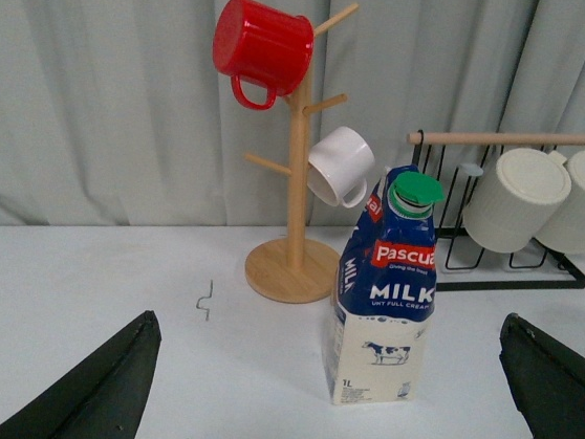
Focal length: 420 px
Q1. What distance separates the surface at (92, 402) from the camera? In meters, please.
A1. Depth: 0.070 m.

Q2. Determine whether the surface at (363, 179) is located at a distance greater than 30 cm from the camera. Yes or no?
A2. Yes

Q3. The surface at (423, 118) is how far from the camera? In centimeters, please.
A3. Looks like 54.5 cm.

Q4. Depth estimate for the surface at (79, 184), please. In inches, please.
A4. It's roughly 22.3 in from the lens.

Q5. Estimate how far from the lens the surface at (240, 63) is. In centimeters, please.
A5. About 35.9 cm from the camera.

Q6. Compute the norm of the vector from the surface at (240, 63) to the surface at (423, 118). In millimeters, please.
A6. roughly 283 mm

